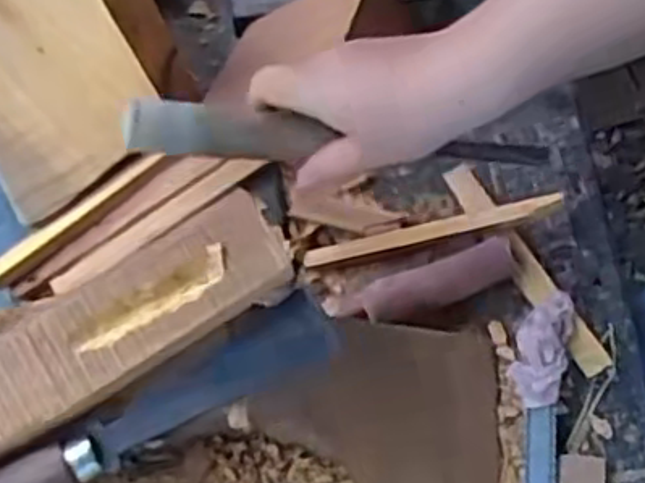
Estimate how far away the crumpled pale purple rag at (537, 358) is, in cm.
61.1
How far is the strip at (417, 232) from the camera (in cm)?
63.9
